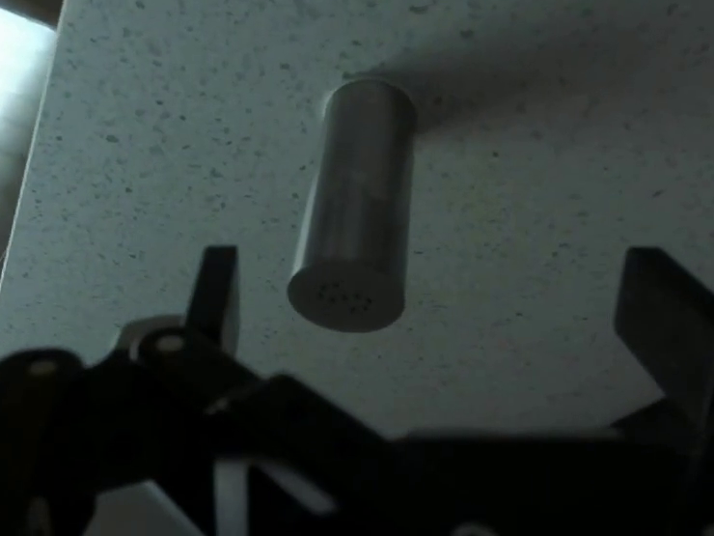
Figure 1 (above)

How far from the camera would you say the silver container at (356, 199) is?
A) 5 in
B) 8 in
B)

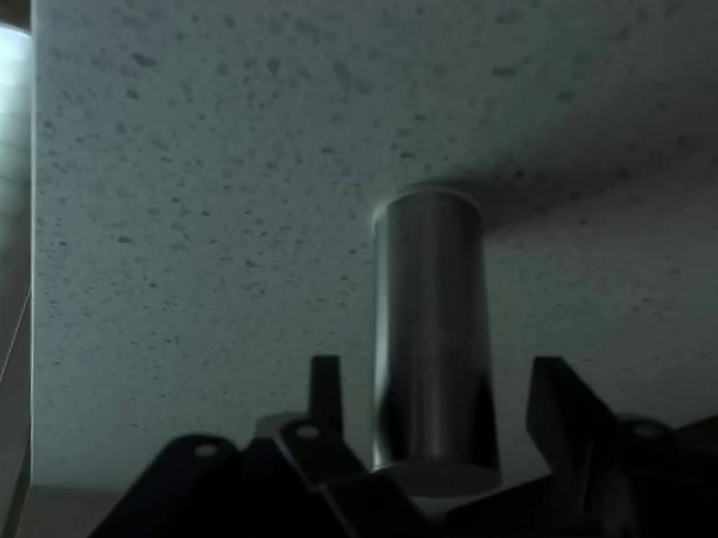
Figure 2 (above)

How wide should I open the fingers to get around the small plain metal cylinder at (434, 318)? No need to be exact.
1 in

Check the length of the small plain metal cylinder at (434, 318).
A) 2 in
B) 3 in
B)

